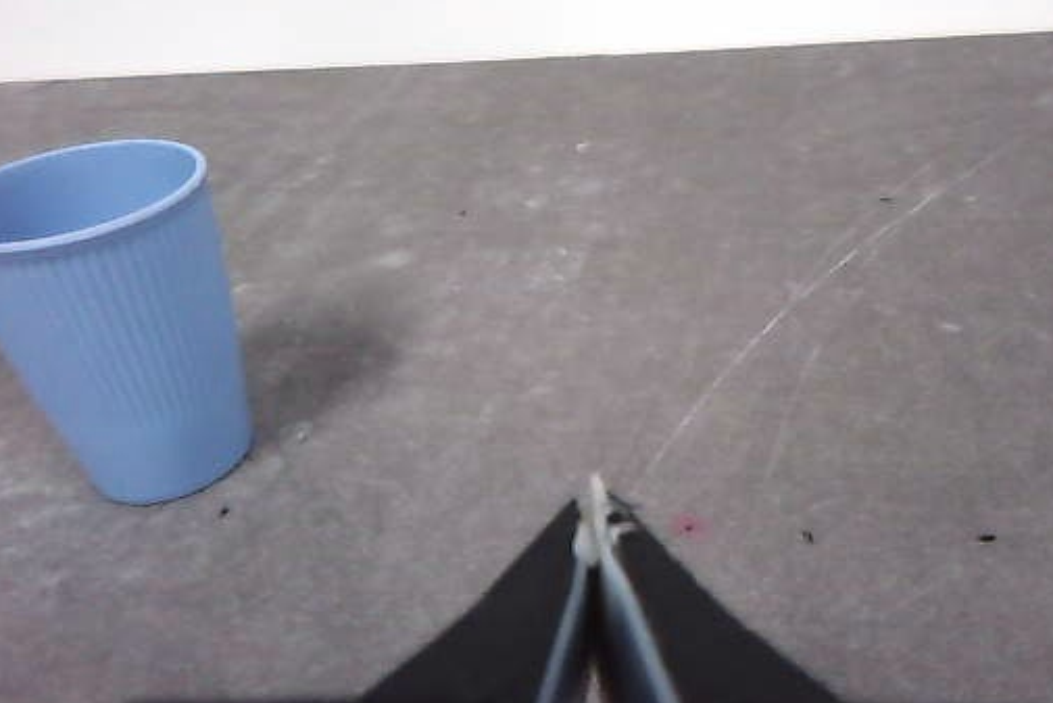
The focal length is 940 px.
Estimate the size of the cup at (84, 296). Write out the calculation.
Physical size ~ 12.0 cm
Opposite edges: (57, 151), (123, 502)
Size in pixels = sqrt((123 - 57)**2 + (502 - 151)**2) = 357 px
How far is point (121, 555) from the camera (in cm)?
31.1
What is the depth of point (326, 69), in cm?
76.1
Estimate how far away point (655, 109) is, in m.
0.627
